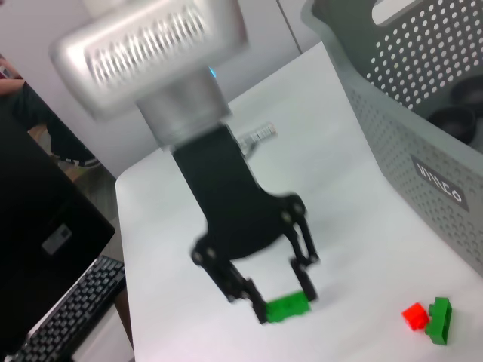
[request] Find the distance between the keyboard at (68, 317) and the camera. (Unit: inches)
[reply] 33.5 inches
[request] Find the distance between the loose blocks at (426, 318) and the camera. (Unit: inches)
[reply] 13.5 inches
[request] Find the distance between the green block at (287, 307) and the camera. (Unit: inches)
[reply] 14.8 inches
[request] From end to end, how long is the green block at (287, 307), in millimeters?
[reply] 36 millimeters
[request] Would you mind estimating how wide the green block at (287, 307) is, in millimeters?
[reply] 17 millimeters
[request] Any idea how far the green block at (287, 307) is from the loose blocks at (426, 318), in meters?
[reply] 0.105 meters
